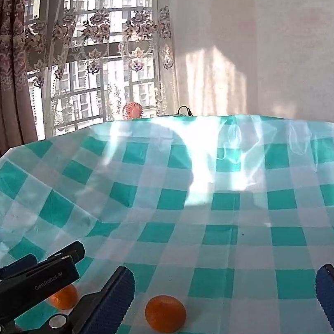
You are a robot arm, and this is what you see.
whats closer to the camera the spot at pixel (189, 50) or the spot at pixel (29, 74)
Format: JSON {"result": "spot at pixel (29, 74)"}
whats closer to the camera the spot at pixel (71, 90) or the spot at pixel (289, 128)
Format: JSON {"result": "spot at pixel (289, 128)"}
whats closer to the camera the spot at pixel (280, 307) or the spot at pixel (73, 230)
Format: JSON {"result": "spot at pixel (280, 307)"}
